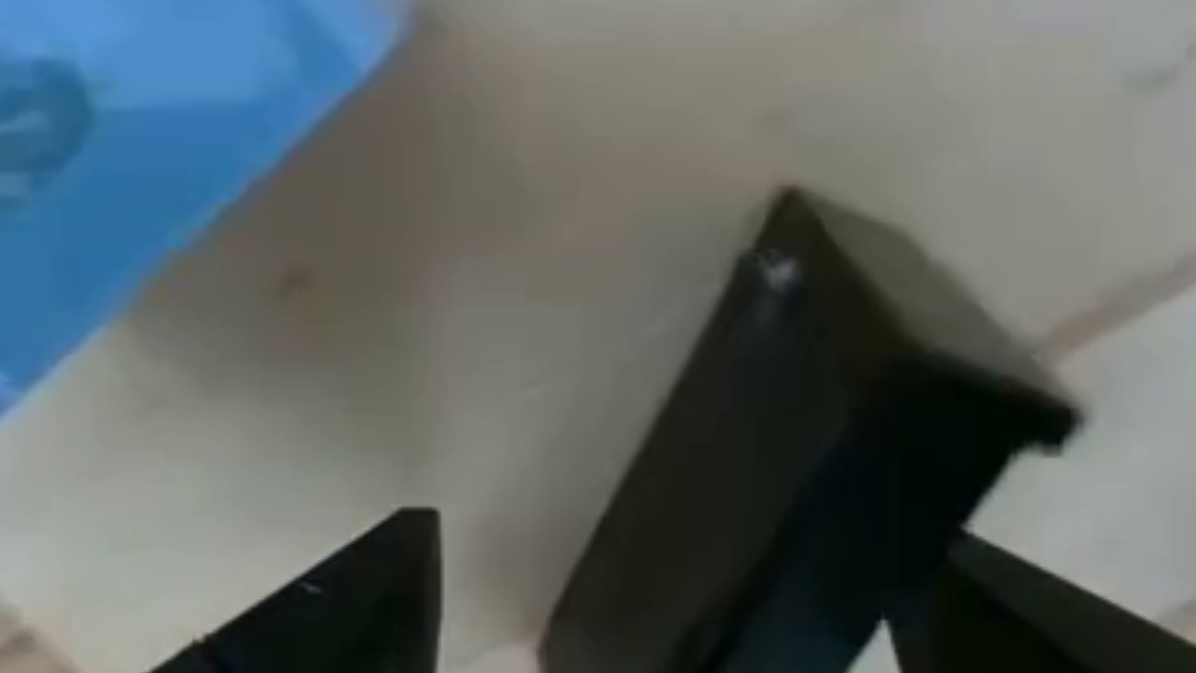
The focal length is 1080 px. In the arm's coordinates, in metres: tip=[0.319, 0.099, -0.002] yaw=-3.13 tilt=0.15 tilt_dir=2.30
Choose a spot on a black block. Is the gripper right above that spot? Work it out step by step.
Black block: at (780, 571)
Spot straight below the gripper: (667, 559)
Gap right in the image ≈ 0.005 m
Gap up in the image ≈ 0.013 m
Image right, in the arm's axes = (cos(yaw), sin(yaw)) = (cos(-3.13), sin(-3.13)) = (-1.000, -0.012)
Image up, in the arm's axes = (-sin(yaw), cos(yaw)) = (0.012, -1.000)
Move = gap right × image right + gap up × image up = 0.005 × (-1.000, -0.012) + 0.013 × (0.012, -1.000) = (-0.005, -0.013) m
New position = tip + move = (0.319, 0.099) + (-0.005, -0.013) = (0.314, 0.086) m
Length of the move = √((-0.005)² + (-0.013)²) = 0.014 m
Lined up (within 0.02 m)? 0.014 < 0.02, so yes
